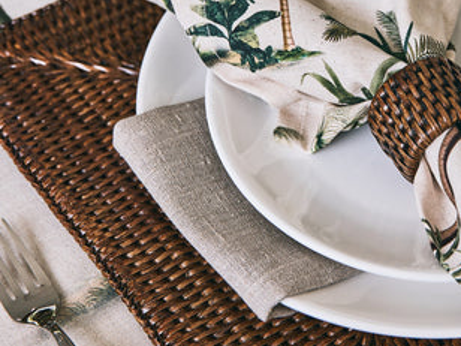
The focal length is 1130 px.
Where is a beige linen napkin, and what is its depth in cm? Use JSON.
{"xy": [219, 210], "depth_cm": 53.6}
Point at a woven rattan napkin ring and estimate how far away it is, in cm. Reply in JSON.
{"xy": [422, 110], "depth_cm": 50.6}
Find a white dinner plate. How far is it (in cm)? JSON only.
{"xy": [367, 178], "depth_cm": 53.7}
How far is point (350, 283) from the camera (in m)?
0.521
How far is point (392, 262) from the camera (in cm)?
49.8
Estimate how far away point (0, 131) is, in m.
0.597
